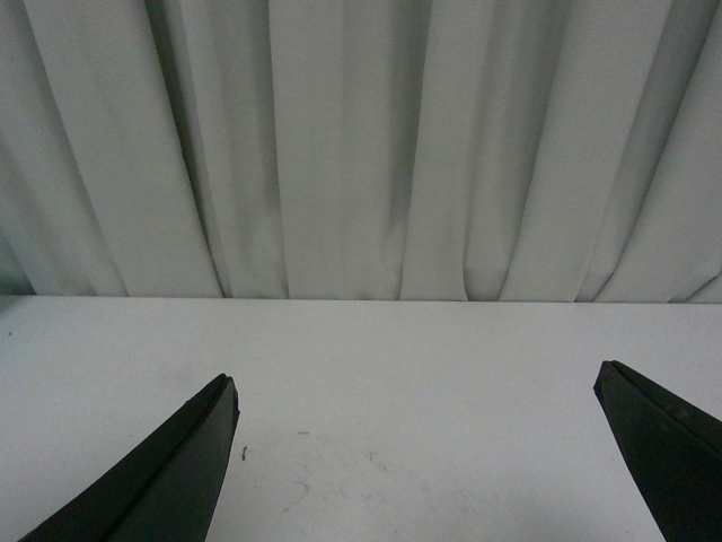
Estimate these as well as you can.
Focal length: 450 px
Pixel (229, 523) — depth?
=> approx. 34.0 cm
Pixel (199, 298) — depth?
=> approx. 59.8 cm
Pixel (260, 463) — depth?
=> approx. 38.6 cm
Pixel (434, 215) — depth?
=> approx. 49.4 cm
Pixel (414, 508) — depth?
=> approx. 35.1 cm
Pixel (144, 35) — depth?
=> approx. 40.6 cm
